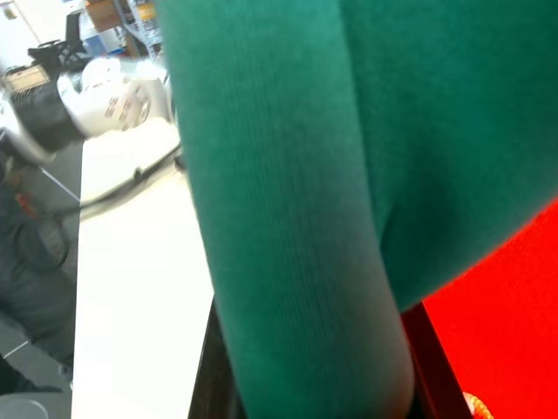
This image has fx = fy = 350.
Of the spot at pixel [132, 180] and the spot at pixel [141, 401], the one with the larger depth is the spot at pixel [132, 180].
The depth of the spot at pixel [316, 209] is 50 mm.
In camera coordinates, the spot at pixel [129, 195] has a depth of 409 mm.
